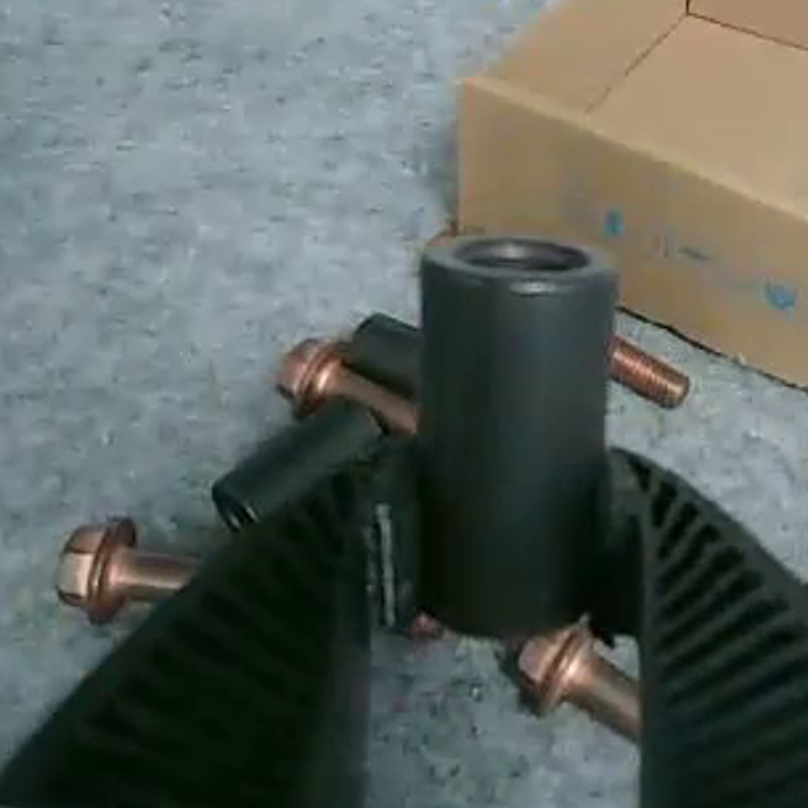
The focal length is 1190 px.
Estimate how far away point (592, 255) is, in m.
0.12
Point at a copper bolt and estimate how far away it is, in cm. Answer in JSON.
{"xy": [555, 668], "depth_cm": 22.0}
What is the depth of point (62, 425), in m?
0.27
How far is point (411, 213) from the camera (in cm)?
33.0
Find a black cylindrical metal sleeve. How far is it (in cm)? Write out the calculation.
Position in the image: (520, 311)
Opposite edges: (512, 637), (520, 240)
Apparent span = sqrt((520 - 512)^2 + (637 - 240)^2) = 397 px
Physical span ≈ 3.9 cm
Distance = focal length * physical span / apparent span = 1190 * 3.9 / 397 = 11.7 cm
